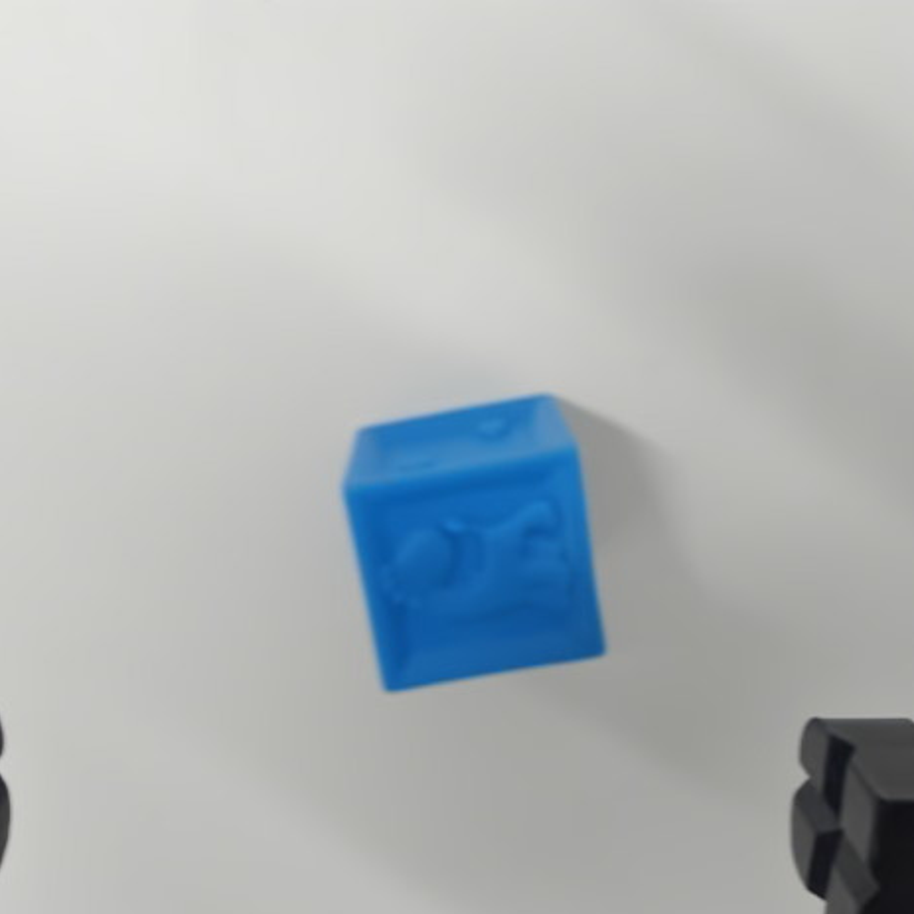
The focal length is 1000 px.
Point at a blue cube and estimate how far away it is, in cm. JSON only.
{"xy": [466, 502], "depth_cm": 22.6}
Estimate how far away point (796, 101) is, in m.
0.245
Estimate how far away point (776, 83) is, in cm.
24.4
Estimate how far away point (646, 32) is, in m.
0.240
